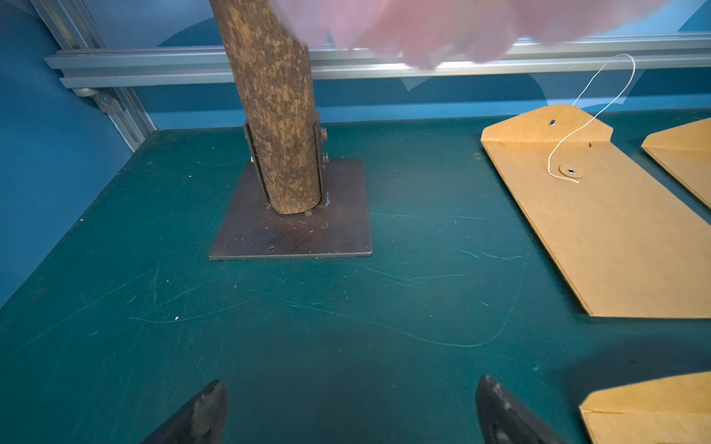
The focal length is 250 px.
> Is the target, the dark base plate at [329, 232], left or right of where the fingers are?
Left.
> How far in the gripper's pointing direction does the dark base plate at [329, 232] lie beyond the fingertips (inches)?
5.9 in.
